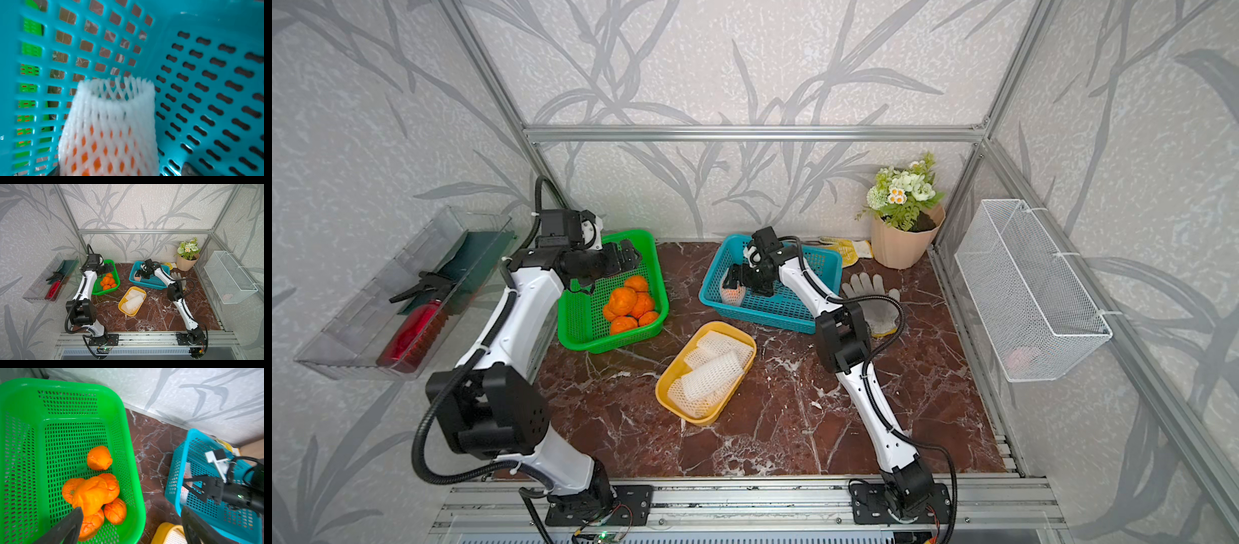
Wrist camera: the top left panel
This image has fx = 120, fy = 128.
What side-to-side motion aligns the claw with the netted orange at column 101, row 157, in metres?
Left: 0.013 metres
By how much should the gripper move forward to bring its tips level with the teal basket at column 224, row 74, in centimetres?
Approximately 1.6 centimetres
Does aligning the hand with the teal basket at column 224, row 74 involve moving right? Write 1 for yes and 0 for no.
1
